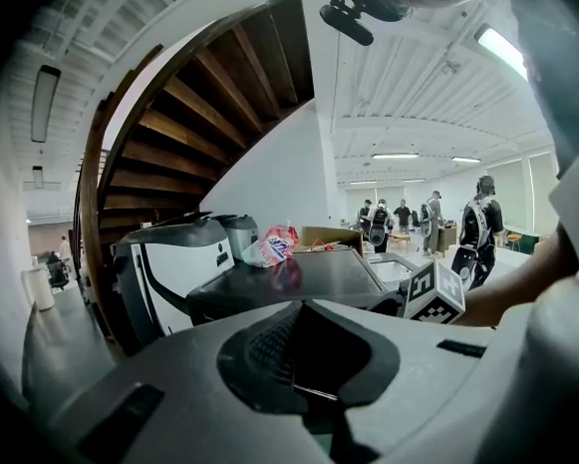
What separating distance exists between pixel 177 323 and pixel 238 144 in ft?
5.668

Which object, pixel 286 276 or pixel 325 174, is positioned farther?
pixel 325 174

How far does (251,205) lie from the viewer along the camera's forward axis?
183.6 cm

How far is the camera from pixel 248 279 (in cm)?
53.8

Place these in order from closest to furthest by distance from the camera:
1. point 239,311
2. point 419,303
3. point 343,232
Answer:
point 419,303 → point 239,311 → point 343,232

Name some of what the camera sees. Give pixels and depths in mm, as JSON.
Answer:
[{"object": "wooden staircase", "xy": [197, 103], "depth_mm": 845}]

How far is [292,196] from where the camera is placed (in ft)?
5.784

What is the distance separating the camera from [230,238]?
4.409ft

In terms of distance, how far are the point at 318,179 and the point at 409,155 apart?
2966mm

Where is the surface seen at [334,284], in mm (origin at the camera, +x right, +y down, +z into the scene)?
(135, 163, 436)

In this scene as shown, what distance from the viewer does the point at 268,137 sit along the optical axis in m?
1.651

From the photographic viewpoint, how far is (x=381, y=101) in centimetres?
151.9

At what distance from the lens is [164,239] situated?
596 millimetres

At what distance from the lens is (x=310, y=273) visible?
1.786 feet

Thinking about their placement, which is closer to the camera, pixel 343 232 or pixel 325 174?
pixel 343 232

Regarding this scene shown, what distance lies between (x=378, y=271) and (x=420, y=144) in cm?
372.1

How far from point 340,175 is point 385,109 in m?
2.352

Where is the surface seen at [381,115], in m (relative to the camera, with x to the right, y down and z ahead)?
(1.495, -1.948, 1.856)
